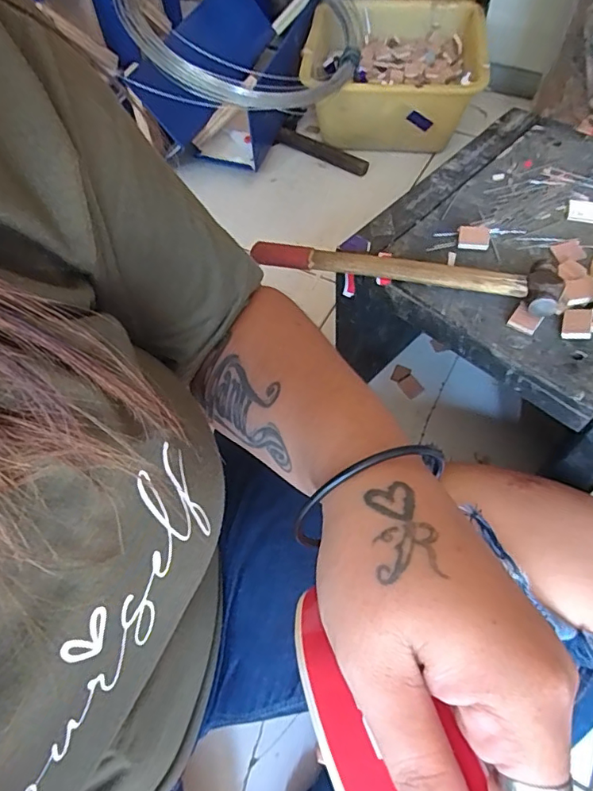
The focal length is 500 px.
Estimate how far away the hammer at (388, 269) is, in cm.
40.5
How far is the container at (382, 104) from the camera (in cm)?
83.7
